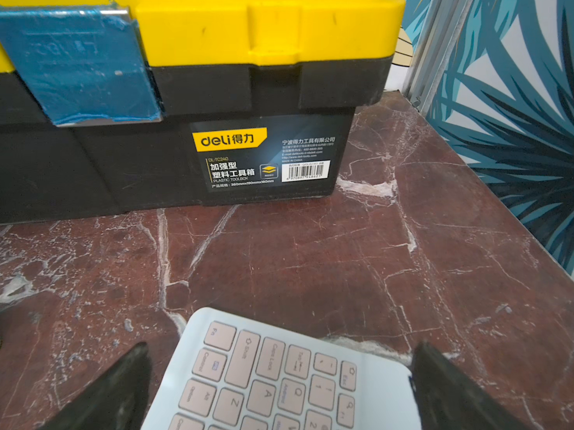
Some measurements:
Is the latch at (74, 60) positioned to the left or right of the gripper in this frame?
Easy: left.
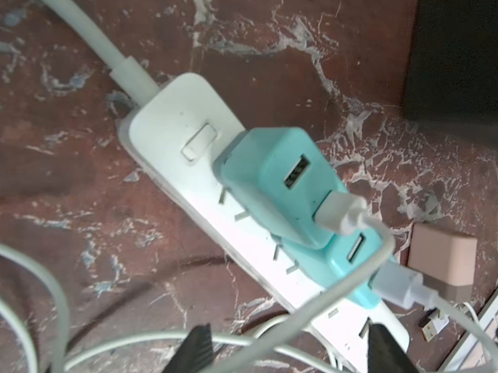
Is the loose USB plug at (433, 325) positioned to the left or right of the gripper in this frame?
Easy: right.
